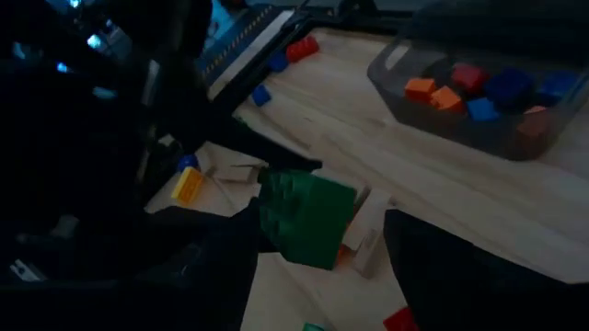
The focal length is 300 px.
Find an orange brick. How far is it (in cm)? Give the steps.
Position in the image: (446, 101)
Opposite edges: (430, 96), (461, 101)
Size in the image = √((461 - 430)² + (101 - 96)²) = 31 px
Physical size ≈ 3.4 cm
Depth = focal length × physical size / size in the image = 300 × 3.4 / 31 = 32.9 cm
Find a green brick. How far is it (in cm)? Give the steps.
Position in the image: (307, 202)
Opposite edges: (292, 261), (310, 173)
Size in the image = √((310 - 292)² + (261 - 173)²) = 90 px
Physical size ≈ 3.7 cm
Depth = focal length × physical size / size in the image = 300 × 3.7 / 90 = 12.3 cm
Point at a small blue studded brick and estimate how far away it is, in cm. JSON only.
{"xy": [483, 113], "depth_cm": 30.4}
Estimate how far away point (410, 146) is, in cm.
37.3
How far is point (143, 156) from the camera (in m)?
0.130
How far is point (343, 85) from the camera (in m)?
0.505
